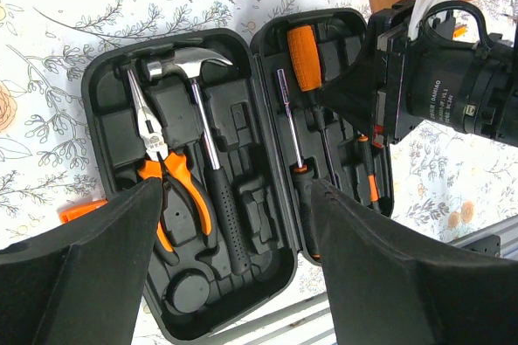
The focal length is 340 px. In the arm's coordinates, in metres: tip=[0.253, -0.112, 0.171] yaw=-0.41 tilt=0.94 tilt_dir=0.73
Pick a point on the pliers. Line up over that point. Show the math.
Pliers: pixel (160, 157)
Where the gripper would land: (152, 155)
Error right in the picture ≈ 0.006 m
Error up in the picture ≈ -0.002 m
Picture right, in the arm's axes = (cos(yaw), sin(yaw)) = (cos(-0.41), sin(-0.41)) = (0.917, -0.399)
Picture up, in the arm's axes = (-sin(yaw), cos(yaw)) = (0.399, 0.917)
Move = error right * picture right + error up * picture up = 0.006 * (0.917, -0.399) + (-0.002) * (0.399, 0.917) = (0.005, -0.004) m
New position = tip + move = (0.253, -0.112) + (0.005, -0.004) = (0.258, -0.116) m
Distance to move = sqrt(0.005^2 + (-0.004)^2) = 0.006 m
Lined up already (within 0.02 m)? 0.006 < 0.02, so yes
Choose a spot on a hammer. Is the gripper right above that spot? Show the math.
Hammer: pixel (185, 63)
Where the gripper would land: (152, 155)
Error right in the picture ≈ 0.028 m
Error up in the picture ≈ 0.074 m
Picture right, in the arm's axes = (cos(yaw), sin(yaw)) = (cos(-0.41), sin(-0.41)) = (0.917, -0.399)
Picture up, in the arm's axes = (-sin(yaw), cos(yaw)) = (0.399, 0.917)
Move = error right * picture right + error up * picture up = 0.028 * (0.917, -0.399) + 0.074 * (0.399, 0.917) = (0.055, 0.057) m
New position = tip + move = (0.253, -0.112) + (0.055, 0.057) = (0.308, -0.055) m
Distance to move = sqrt(0.055^2 + 0.057^2) = 0.079 m
Lined up (within 0.02 m)? 0.079 >= 0.02, so no
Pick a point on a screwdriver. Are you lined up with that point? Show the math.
Screwdriver: pixel (302, 175)
Where the gripper would land: (152, 155)
Error right in the picture ≈ 0.147 m
Error up in the picture ≈ -0.025 m
Picture right, in the arm's axes = (cos(yaw), sin(yaw)) = (cos(-0.41), sin(-0.41)) = (0.917, -0.399)
Picture up, in the arm's axes = (-sin(yaw), cos(yaw)) = (0.399, 0.917)
Move = error right * picture right + error up * picture up = 0.147 * (0.917, -0.399) + (-0.025) * (0.399, 0.917) = (0.125, -0.082) m
New position = tip + move = (0.253, -0.112) + (0.125, -0.082) = (0.378, -0.194) m
Distance to move = sqrt(0.125^2 + (-0.082)^2) = 0.149 m
Lined up (within 0.02 m)? 0.149 >= 0.02, so no
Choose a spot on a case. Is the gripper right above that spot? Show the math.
Case: pixel (195, 297)
Where the gripper would land: (152, 155)
Error right in the picture ≈ 0.037 m
Error up in the picture ≈ -0.125 m
Picture right, in the arm's axes = (cos(yaw), sin(yaw)) = (cos(-0.41), sin(-0.41)) = (0.917, -0.399)
Picture up, in the arm's axes = (-sin(yaw), cos(yaw)) = (0.399, 0.917)
Move = error right * picture right + error up * picture up = 0.037 * (0.917, -0.399) + (-0.125) * (0.399, 0.917) = (-0.016, -0.129) m
New position = tip + move = (0.253, -0.112) + (-0.016, -0.129) = (0.237, -0.241) m
Distance to move = sqrt((-0.016)^2 + (-0.129)^2) = 0.130 m
Lined up (within 0.02 m)? 0.130 >= 0.02, so no
